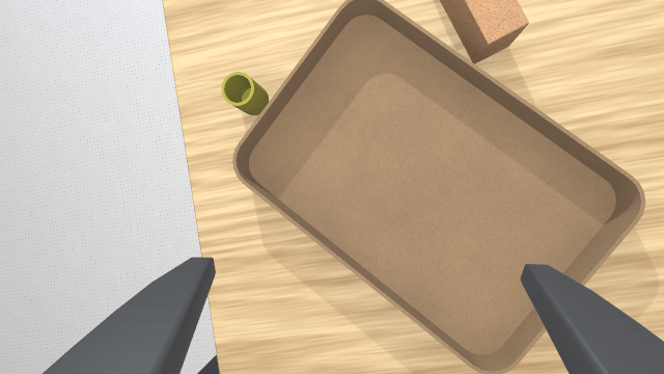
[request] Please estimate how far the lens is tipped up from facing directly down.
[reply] 7 deg
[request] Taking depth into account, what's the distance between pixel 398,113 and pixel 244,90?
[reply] 17.4 centimeters
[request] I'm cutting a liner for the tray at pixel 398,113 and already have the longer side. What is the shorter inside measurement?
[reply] 22.4 centimeters
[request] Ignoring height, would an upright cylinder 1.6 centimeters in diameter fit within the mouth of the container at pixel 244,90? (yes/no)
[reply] yes
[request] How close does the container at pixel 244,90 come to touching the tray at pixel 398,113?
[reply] 1.4 centimeters
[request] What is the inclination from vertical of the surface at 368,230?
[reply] 90 deg
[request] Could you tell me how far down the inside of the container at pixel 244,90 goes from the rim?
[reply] 4.9 centimeters
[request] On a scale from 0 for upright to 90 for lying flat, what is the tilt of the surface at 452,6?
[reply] 0 deg
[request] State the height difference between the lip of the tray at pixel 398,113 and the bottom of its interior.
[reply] 3.9 centimeters
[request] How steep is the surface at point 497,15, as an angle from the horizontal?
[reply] 0 deg
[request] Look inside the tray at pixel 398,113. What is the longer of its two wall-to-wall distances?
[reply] 33.8 centimeters
